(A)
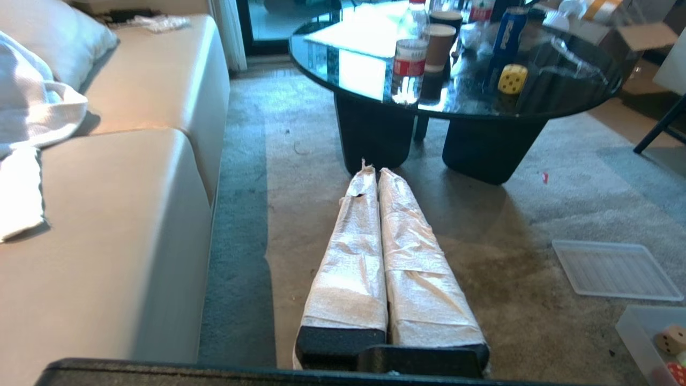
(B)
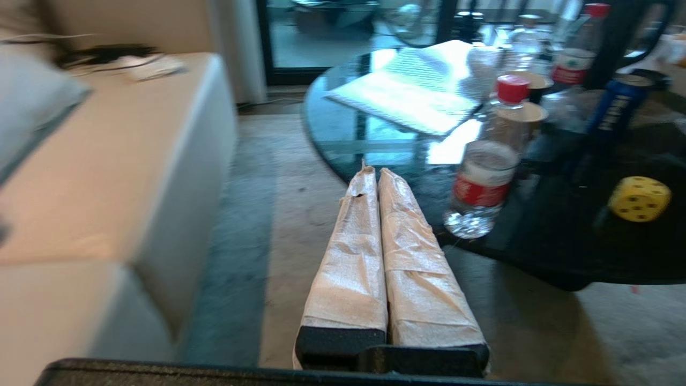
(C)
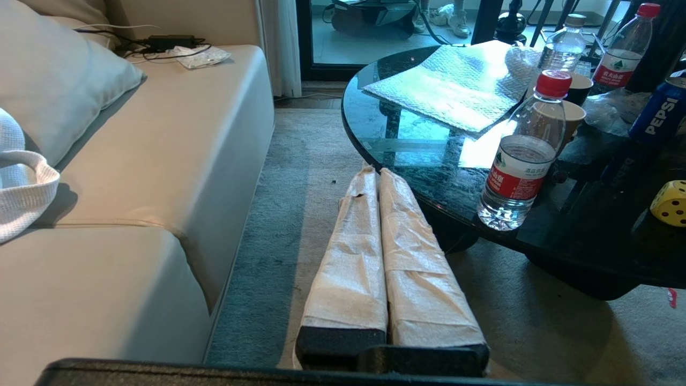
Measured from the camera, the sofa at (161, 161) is 24.3 in away.
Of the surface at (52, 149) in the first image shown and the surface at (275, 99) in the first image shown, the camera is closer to the surface at (52, 149) in the first image shown.
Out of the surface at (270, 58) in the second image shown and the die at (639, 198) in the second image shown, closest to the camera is the die at (639, 198) in the second image shown.
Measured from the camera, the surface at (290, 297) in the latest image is 35.5 in away.
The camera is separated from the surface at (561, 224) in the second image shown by 19.9 in.
